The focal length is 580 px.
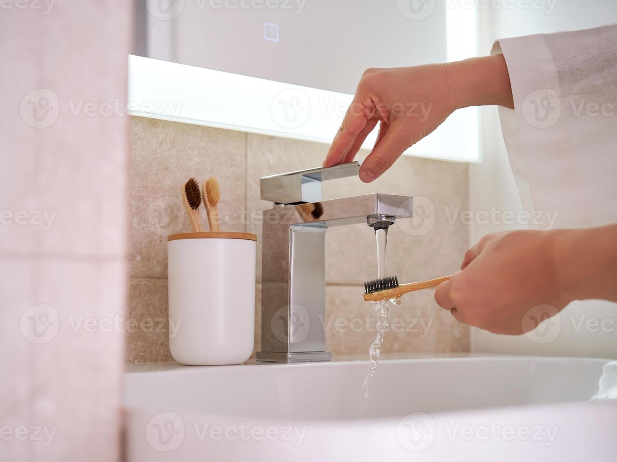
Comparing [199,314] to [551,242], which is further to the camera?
[199,314]

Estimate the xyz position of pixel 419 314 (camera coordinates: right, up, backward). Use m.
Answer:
(0.17, -0.13, -0.91)

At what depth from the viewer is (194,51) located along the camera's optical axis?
71 centimetres

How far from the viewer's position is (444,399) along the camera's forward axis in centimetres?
68

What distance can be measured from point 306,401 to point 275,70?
1.40 ft

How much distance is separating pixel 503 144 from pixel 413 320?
0.32 metres

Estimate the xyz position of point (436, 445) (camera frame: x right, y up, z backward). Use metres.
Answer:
(0.07, -0.12, -0.31)

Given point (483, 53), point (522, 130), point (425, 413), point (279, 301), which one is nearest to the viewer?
point (425, 413)

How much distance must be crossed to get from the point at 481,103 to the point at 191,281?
364 millimetres

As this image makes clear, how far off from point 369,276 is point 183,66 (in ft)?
1.28

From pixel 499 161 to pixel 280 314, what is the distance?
0.47 metres

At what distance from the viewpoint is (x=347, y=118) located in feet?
2.08

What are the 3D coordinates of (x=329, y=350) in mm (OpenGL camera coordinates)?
(30, -169, -816)

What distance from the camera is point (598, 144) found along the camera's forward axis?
558 mm

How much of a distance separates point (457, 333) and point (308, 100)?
17.6 inches

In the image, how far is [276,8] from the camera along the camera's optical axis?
2.55ft

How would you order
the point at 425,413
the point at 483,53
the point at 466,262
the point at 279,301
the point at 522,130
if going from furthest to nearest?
1. the point at 483,53
2. the point at 279,301
3. the point at 522,130
4. the point at 466,262
5. the point at 425,413

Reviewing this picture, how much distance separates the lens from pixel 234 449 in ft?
0.98

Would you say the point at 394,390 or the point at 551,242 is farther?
the point at 394,390

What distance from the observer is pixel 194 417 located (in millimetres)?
321

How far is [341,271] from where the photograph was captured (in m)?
0.84

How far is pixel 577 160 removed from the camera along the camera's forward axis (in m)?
0.56
